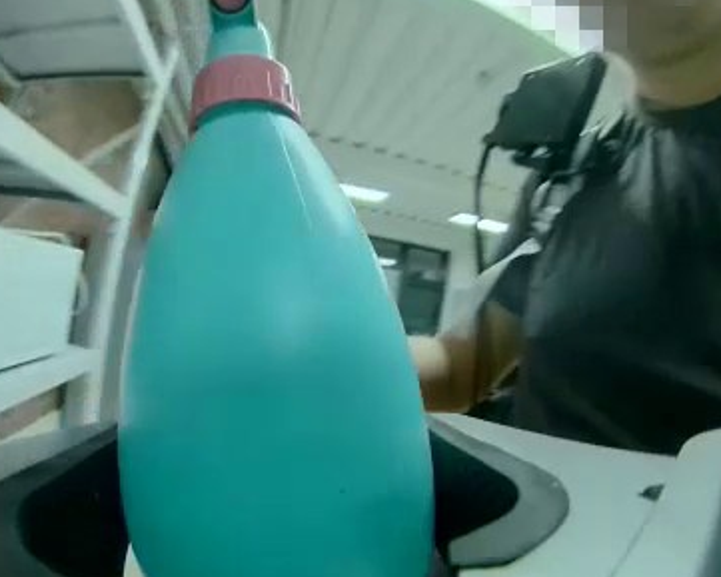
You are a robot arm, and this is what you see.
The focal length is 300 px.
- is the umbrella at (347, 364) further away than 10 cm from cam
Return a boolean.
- Umbrella not found
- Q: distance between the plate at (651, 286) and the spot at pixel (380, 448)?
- Not in view
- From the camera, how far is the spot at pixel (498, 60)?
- 173.3 cm
